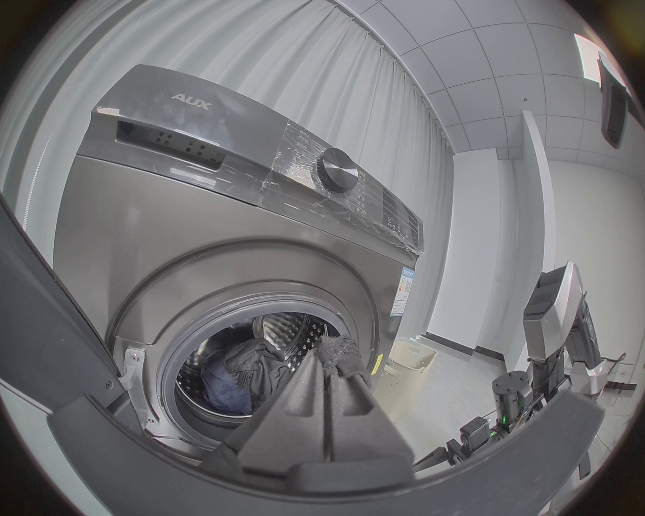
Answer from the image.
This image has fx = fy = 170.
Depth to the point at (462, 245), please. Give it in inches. 77.9 inches from the camera.
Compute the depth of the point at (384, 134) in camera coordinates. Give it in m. Roughly 1.099 metres from the viewpoint.
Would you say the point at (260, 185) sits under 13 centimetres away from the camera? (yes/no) No.
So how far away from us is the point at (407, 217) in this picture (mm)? Roughly 336 millimetres.
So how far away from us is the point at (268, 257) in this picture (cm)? The point at (268, 257) sits about 19.6 centimetres away.
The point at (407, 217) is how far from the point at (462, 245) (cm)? Estimated: 238.3 centimetres.
